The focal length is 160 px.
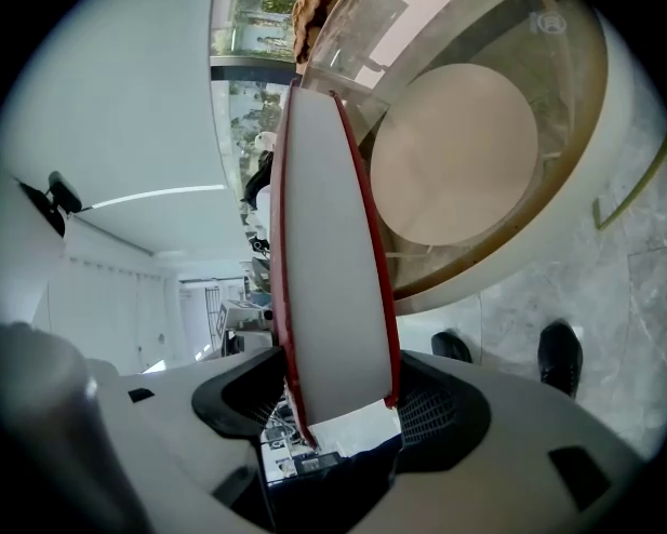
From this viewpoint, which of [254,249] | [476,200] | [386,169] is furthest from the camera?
[254,249]

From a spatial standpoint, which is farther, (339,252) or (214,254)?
(214,254)

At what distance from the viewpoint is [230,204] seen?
1251 millimetres

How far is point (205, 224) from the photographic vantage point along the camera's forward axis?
58.40 inches

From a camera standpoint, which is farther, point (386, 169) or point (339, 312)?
point (386, 169)

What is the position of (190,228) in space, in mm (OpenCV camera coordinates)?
(-1612, -430, 1483)

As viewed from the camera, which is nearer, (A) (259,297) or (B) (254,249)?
(B) (254,249)

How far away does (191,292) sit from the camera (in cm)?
532.6

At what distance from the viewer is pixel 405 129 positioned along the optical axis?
0.322 meters

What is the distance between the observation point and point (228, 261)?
2424 millimetres

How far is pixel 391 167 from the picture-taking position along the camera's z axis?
1.315 ft

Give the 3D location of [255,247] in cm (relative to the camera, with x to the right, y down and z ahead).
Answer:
(-91.3, -23.4, 180.9)

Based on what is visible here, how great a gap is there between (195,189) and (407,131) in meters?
1.376

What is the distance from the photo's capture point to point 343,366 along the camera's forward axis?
0.086 meters

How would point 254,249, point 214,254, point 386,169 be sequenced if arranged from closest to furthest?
point 386,169 < point 254,249 < point 214,254

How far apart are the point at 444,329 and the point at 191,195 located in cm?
173.1

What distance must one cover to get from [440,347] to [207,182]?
1.550 m

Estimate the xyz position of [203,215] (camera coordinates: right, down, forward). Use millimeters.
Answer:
(-1258, -495, 1308)

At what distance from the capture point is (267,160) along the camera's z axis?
0.682 meters

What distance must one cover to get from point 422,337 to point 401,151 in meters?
0.618

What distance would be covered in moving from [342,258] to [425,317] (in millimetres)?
573

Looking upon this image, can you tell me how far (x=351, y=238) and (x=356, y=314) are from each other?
0.153ft

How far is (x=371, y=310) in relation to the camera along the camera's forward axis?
0.095 meters
